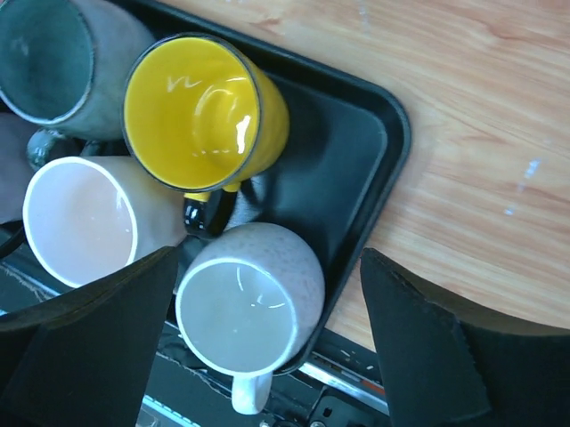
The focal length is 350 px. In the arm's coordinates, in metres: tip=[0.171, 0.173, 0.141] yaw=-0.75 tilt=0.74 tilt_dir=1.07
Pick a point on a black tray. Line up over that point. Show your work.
Black tray: pixel (329, 184)
Where the gripper would land: (310, 211)
Error right in the picture: about 0.015 m
Error up in the picture: about 0.022 m
Picture right, in the arm's axes = (cos(yaw), sin(yaw)) = (cos(-0.75), sin(-0.75)) = (0.732, -0.682)
Picture up, in the arm's axes = (-sin(yaw), cos(yaw)) = (0.682, 0.732)
Move = error right * picture right + error up * picture up = 0.015 * (0.732, -0.682) + 0.022 * (0.682, 0.732) = (0.026, 0.006) m
Goal = tip + move = (0.171, 0.173) + (0.026, 0.006) = (0.197, 0.179) m
Distance to move = sqrt(0.026^2 + 0.006^2) = 0.027 m
Lined up before moving (within 0.02 m)? 0.027 >= 0.02, so no
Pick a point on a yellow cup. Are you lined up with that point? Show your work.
Yellow cup: pixel (207, 117)
Where the gripper would land: (310, 211)
Error right in the picture: about -0.077 m
Error up in the picture: about 0.073 m
Picture right, in the arm's axes = (cos(yaw), sin(yaw)) = (cos(-0.75), sin(-0.75)) = (0.732, -0.682)
Picture up, in the arm's axes = (-sin(yaw), cos(yaw)) = (0.682, 0.732)
Move = error right * picture right + error up * picture up = -0.077 * (0.732, -0.682) + 0.073 * (0.682, 0.732) = (-0.007, 0.106) m
Goal = tip + move = (0.171, 0.173) + (-0.007, 0.106) = (0.164, 0.279) m
Distance to move = sqrt((-0.007)^2 + 0.106^2) = 0.106 m
Lined up (within 0.02 m)? 0.106 >= 0.02, so no
